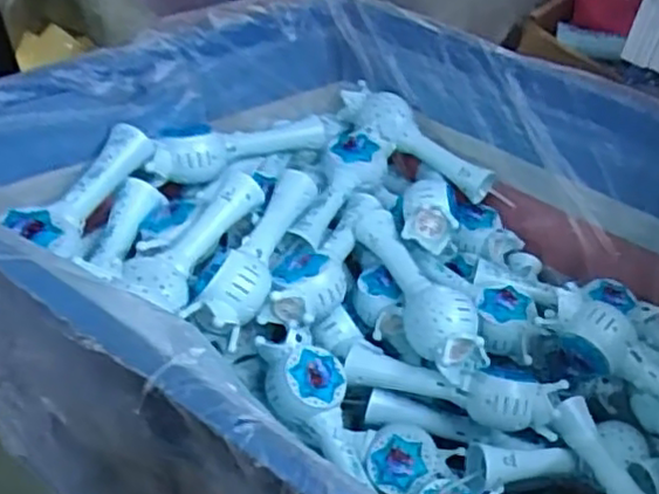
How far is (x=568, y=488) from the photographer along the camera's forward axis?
0.792 metres

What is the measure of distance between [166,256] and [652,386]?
50.4cm

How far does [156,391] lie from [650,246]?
61.4cm

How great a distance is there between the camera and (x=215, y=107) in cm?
96.1

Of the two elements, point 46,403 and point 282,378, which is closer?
point 46,403

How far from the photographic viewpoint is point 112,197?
87.9 centimetres

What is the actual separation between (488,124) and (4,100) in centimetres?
52.3

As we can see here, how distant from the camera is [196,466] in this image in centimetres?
54.0

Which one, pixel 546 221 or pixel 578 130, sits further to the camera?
pixel 546 221

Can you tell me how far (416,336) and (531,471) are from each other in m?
0.186

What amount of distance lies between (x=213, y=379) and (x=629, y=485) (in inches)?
17.15

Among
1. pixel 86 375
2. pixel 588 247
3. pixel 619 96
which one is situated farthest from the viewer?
pixel 588 247

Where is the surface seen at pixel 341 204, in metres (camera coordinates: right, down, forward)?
(0.019, -0.050, 0.943)

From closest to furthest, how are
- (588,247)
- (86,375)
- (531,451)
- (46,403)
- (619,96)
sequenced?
(86,375), (46,403), (531,451), (619,96), (588,247)

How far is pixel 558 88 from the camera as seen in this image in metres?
0.855

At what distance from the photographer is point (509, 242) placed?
0.957 meters

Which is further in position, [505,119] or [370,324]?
[505,119]

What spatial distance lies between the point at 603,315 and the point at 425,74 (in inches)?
16.78

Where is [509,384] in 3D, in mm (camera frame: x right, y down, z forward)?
(180, 138, 721)

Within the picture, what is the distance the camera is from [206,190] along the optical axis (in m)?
0.916

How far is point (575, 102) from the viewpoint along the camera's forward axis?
84.6cm

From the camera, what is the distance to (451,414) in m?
0.797

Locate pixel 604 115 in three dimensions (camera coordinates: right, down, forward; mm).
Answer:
(311, -150, 822)
